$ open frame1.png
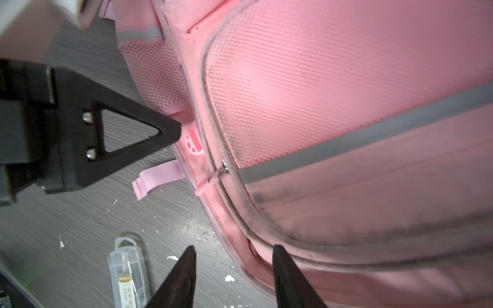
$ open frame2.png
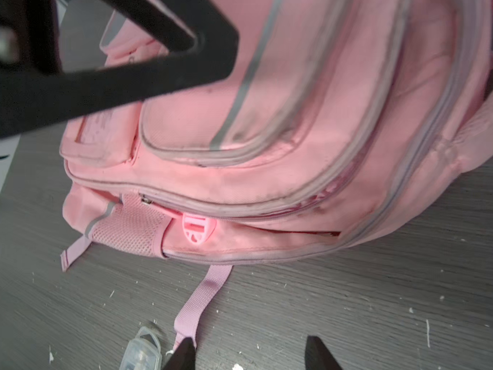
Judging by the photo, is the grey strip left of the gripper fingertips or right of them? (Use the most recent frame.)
left
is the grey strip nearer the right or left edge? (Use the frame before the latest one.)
right
